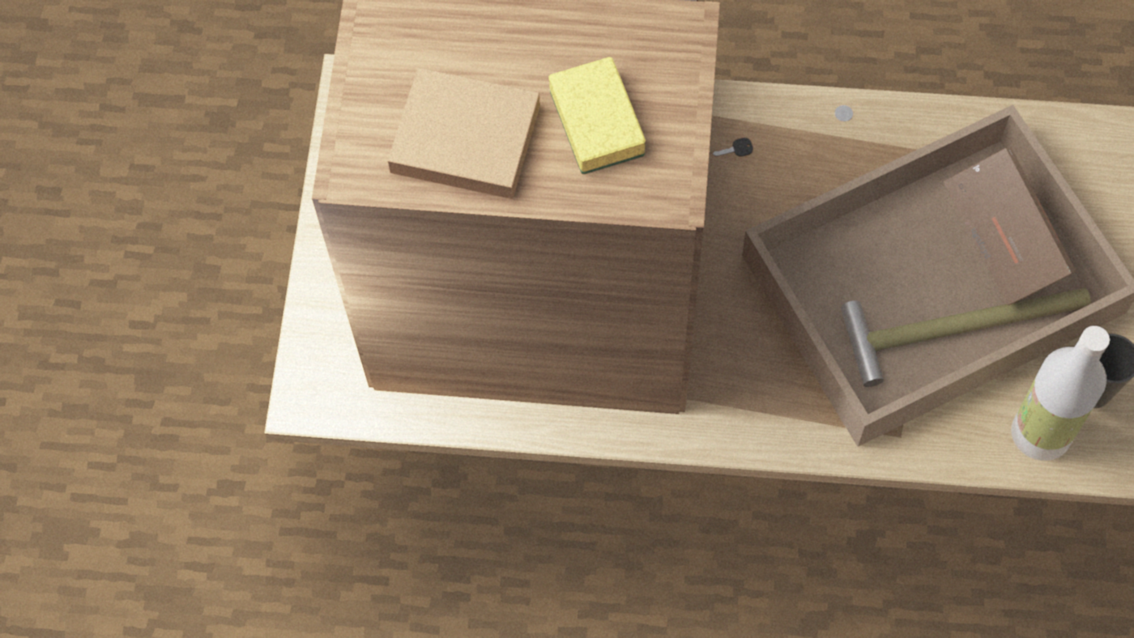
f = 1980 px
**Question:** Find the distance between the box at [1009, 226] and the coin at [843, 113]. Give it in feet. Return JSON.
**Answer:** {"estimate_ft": 1.0}

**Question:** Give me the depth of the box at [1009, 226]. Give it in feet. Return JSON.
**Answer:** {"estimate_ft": 8.2}

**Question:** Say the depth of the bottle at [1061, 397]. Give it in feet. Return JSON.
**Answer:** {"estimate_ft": 7.5}

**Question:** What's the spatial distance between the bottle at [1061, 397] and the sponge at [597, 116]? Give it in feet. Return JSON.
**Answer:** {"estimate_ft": 2.2}

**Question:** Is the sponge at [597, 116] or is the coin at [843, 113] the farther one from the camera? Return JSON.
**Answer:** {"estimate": "coin"}

